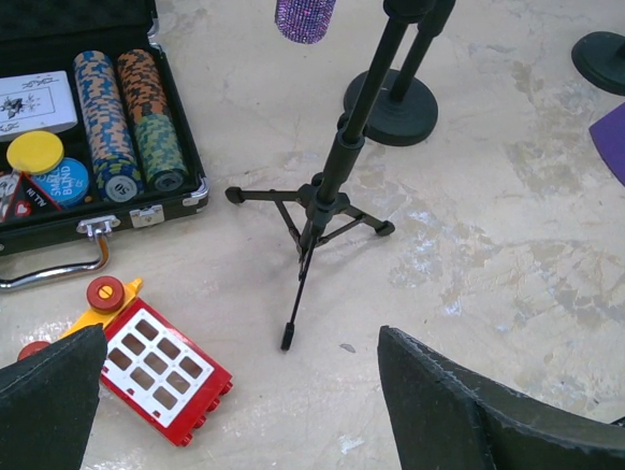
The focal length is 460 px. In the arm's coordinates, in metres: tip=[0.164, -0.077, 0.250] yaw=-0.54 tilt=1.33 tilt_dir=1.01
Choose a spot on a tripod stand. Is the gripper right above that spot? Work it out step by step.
Tripod stand: at (318, 197)
Where the gripper would land: (225, 433)
Offset right in the picture ≈ 0.062 m
Offset up in the picture ≈ 0.156 m
Picture right, in the arm's axes = (cos(yaw), sin(yaw)) = (cos(-0.54), sin(-0.54)) = (0.858, -0.514)
Picture up, in the arm's axes = (-sin(yaw), cos(yaw)) = (0.514, 0.858)
Move = offset right × picture right + offset up × picture up = 0.062 × (0.858, -0.514) + 0.156 × (0.514, 0.858) = (0.133, 0.102) m
New position = tip + move = (0.164, -0.077) + (0.133, 0.102) = (0.297, 0.025) m
Length of the move = √(0.133² + 0.102²) = 0.168 m
Lined up (within 0.02 m)? 0.168 ≥ 0.02, so no
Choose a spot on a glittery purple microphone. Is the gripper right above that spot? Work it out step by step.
Glittery purple microphone: at (305, 28)
Where the gripper would land: (225, 433)
Offset right in the picture ≈ 0.040 m
Offset up in the picture ≈ 0.229 m
Picture right, in the arm's axes = (cos(yaw), sin(yaw)) = (cos(-0.54), sin(-0.54)) = (0.858, -0.514)
Picture up, in the arm's axes = (-sin(yaw), cos(yaw)) = (0.514, 0.858)
Move = offset right × picture right + offset up × picture up = 0.040 × (0.858, -0.514) + 0.229 × (0.514, 0.858) = (0.152, 0.176) m
New position = tip + move = (0.164, -0.077) + (0.152, 0.176) = (0.316, 0.099) m
Length of the move = √(0.152² + 0.176²) = 0.233 m
Lined up (within 0.02 m)? 0.233 ≥ 0.02, so no
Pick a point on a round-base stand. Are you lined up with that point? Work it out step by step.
Round-base stand: at (403, 119)
Where the gripper would land: (225, 433)
Offset right in the picture ≈ 0.186 m
Offset up in the picture ≈ 0.330 m
Picture right, in the arm's axes = (cos(yaw), sin(yaw)) = (cos(-0.54), sin(-0.54)) = (0.858, -0.514)
Picture up, in the arm's axes = (-sin(yaw), cos(yaw)) = (0.514, 0.858)
Move = offset right × picture right + offset up × picture up = 0.186 × (0.858, -0.514) + 0.330 × (0.514, 0.858) = (0.329, 0.188) m
New position = tip + move = (0.164, -0.077) + (0.329, 0.188) = (0.493, 0.111) m
Length of the move = √(0.329² + 0.188²) = 0.379 m
Lined up (within 0.02 m)? 0.379 ≥ 0.02, so no
